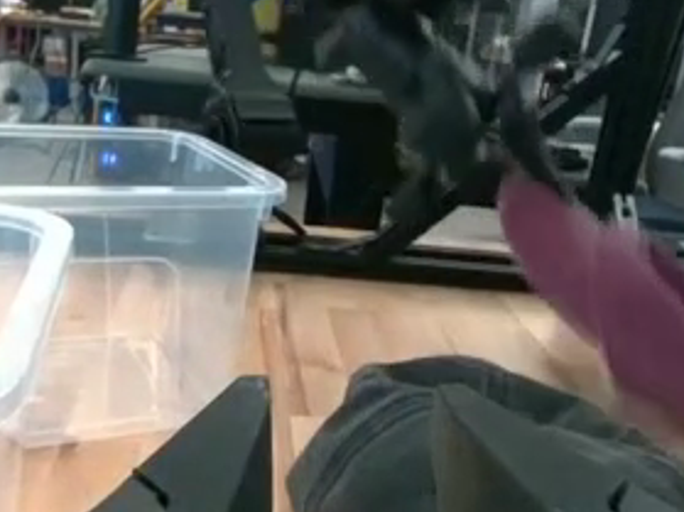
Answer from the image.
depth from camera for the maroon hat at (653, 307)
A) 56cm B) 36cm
A) 56cm
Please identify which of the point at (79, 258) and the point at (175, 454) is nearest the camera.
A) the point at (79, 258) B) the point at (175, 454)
B) the point at (175, 454)
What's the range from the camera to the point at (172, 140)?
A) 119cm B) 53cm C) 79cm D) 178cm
B) 53cm
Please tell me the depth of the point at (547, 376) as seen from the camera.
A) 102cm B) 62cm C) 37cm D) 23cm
B) 62cm
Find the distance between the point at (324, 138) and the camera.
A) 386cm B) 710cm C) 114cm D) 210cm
C) 114cm
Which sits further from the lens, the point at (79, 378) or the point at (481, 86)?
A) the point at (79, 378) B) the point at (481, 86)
B) the point at (481, 86)
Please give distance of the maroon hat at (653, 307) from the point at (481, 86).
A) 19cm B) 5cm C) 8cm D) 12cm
A) 19cm
